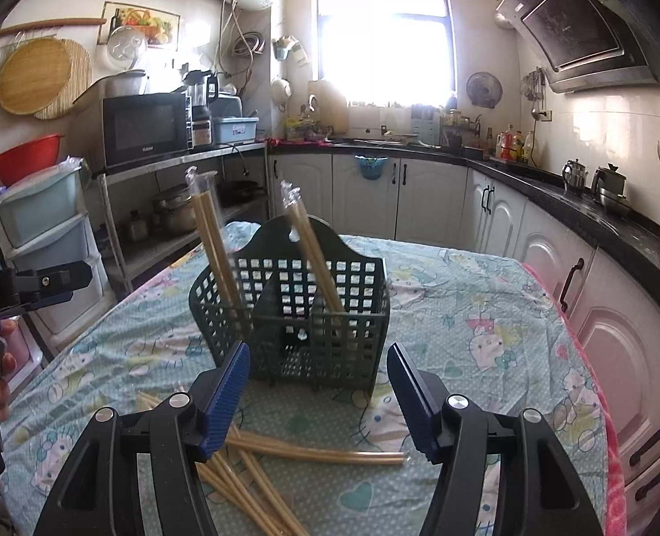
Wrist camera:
From where this photo was taken, how far away is the spot at column 271, row 450?
7.7 in

how far is the spot at column 236, row 461 from the spot at column 94, row 182 in real life
36.6 in

The spot at column 505, row 111 is how far from the camera?
59.3 in

If I drew a straight line from the spot at column 505, row 111 to the spot at column 230, row 294, how long would it be?
89.3 in

Report the depth value at the spot at column 483, row 275.
18.5 in

From the camera, how far is the spot at column 230, row 294?
10.6 in

Along the viewing direction, how far away is the spot at column 450, row 78?
63.7 in

What's the depth of the spot at column 236, row 461 in this frame?
7.3 in

